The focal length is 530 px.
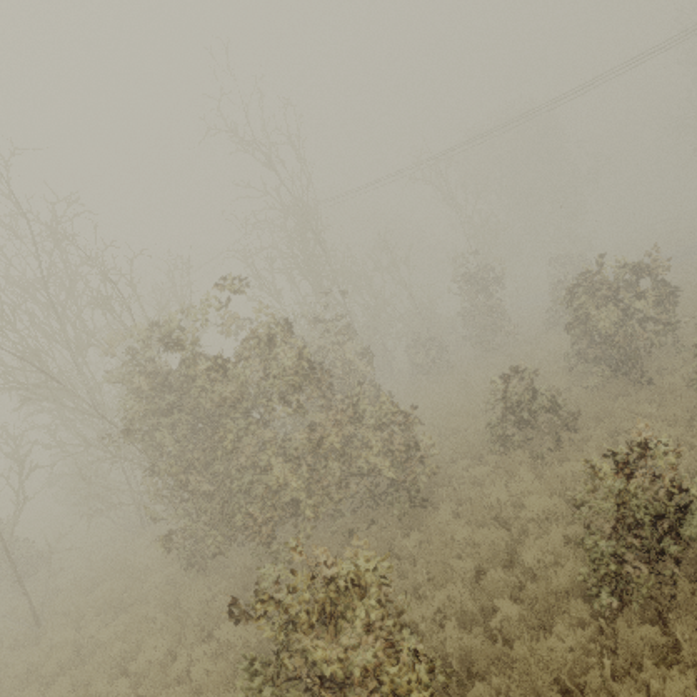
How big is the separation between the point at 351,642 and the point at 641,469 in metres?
4.16

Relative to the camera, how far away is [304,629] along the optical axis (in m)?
6.36

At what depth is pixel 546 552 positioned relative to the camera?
886 cm

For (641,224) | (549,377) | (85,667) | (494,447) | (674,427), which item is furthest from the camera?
(641,224)

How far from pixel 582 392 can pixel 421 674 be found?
10745 mm

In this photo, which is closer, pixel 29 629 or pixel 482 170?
pixel 29 629

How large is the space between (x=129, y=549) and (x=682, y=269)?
28.3 meters

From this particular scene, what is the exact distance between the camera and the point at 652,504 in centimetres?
709

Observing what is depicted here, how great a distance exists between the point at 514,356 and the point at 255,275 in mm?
11698

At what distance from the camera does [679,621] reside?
6564mm

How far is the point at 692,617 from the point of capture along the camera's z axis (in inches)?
262

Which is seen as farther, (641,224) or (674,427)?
(641,224)

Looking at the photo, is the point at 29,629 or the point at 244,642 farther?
the point at 29,629

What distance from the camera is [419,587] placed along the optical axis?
9912mm

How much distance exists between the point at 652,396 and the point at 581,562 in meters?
7.00

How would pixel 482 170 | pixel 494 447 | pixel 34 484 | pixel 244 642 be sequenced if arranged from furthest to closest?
pixel 482 170
pixel 34 484
pixel 494 447
pixel 244 642

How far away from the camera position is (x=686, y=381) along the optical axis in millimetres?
13909

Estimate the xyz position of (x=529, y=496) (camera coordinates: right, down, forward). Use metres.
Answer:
(3.38, 2.74, 10.35)

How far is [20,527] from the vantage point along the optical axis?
2675cm

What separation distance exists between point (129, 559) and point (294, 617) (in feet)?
37.5

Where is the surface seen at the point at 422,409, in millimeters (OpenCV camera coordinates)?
(2737, 2214, 20203)

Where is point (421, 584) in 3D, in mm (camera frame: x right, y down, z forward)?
(1264, 4136, 9779)
